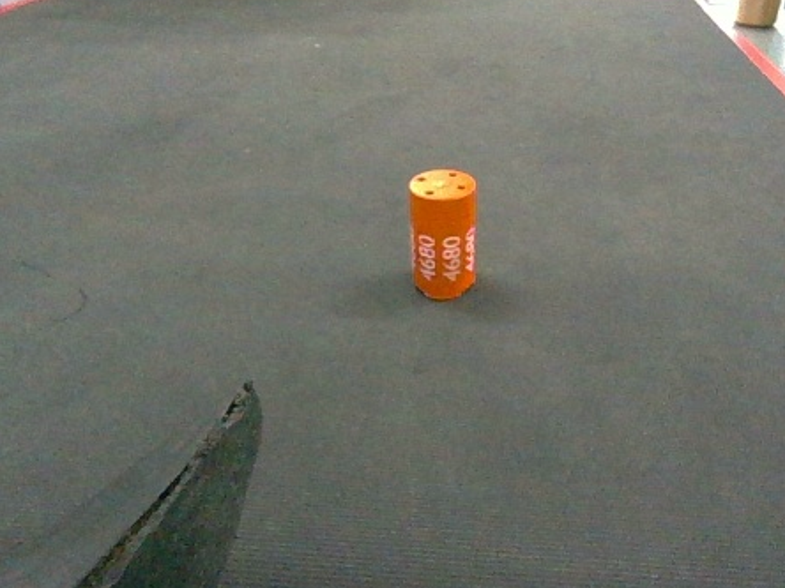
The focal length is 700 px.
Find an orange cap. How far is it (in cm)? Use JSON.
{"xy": [442, 195], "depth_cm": 45.9}
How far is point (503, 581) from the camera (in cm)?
32.4
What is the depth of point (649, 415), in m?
0.403
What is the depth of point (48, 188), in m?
0.654
